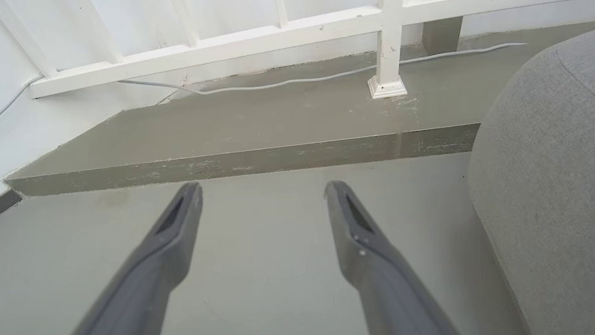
Relative to the camera, the spot at pixel [499, 56] sits at a depth of 75.9 centimetres.
The spot at pixel [443, 112] sits deeper in the scene than the spot at pixel [587, 237], by 38.8 centimetres.
The estimated distance from the spot at pixel [96, 189] to the spot at pixel [36, 221] is 17.1 centimetres.
